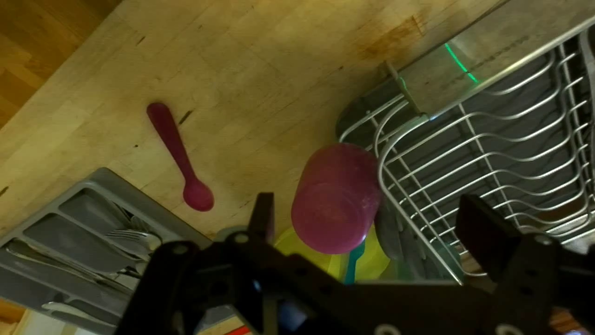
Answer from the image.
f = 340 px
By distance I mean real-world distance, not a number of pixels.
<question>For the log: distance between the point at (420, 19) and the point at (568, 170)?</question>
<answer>8.7 in or so.</answer>
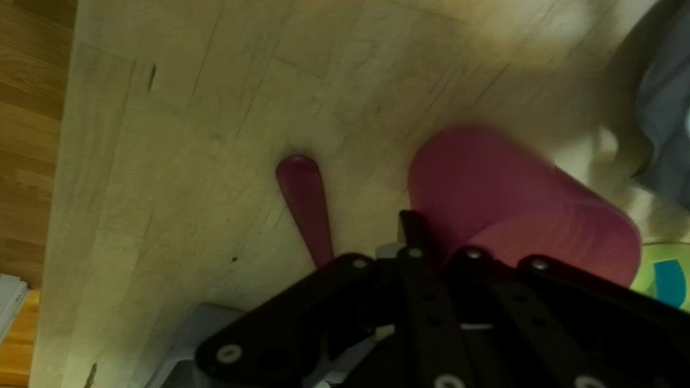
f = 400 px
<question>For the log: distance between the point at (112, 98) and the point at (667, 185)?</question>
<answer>10.7 in or so.</answer>
